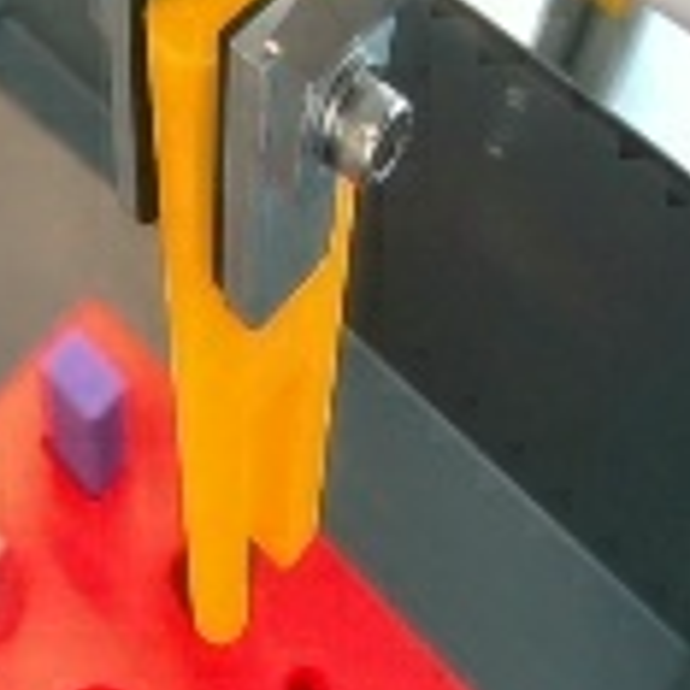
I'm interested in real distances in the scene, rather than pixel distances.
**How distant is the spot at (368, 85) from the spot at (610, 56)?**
14.8 inches

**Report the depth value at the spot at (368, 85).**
4.8 inches

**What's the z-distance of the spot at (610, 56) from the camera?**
18.4 inches

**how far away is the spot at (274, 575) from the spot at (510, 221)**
6.6 inches

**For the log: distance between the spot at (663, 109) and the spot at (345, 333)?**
7.0 inches

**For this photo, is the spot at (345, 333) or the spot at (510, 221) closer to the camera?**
the spot at (510, 221)

